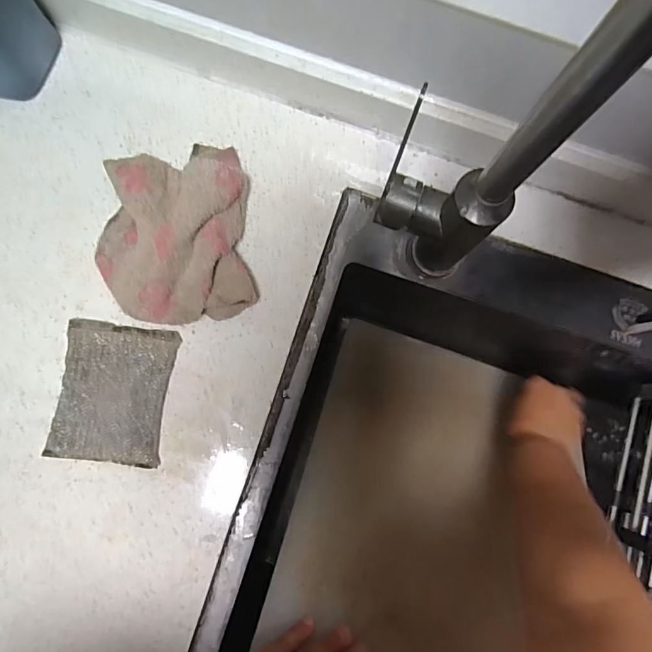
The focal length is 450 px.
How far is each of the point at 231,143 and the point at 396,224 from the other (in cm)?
19.0

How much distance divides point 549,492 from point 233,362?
0.319 meters

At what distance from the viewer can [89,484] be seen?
378mm

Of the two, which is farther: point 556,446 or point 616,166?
point 556,446

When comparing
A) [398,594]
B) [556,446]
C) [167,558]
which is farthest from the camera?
[556,446]

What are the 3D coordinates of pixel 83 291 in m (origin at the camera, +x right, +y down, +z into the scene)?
(-0.214, -0.030, 0.399)

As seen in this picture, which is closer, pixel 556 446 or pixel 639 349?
pixel 639 349

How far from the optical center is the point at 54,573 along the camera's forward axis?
0.372 metres

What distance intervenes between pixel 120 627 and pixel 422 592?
26.0cm

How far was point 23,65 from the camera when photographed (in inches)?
15.90

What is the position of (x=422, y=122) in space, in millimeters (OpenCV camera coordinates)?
(92, -193, 428)

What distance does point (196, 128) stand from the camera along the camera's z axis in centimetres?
42.8

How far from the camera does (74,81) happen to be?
1.412 feet

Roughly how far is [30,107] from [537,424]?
600 millimetres

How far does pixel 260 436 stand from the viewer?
39.1 centimetres

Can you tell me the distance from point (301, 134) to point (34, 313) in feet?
0.956

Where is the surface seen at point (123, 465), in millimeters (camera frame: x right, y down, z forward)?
(-171, 117, 381)

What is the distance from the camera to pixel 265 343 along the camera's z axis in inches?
15.87

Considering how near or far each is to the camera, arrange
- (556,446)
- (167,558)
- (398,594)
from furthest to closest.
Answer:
(556,446) > (398,594) > (167,558)

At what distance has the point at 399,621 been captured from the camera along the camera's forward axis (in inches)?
15.74

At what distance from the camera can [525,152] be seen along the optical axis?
23.3 centimetres

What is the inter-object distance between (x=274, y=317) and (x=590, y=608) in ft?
1.016

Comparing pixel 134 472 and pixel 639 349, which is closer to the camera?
pixel 134 472
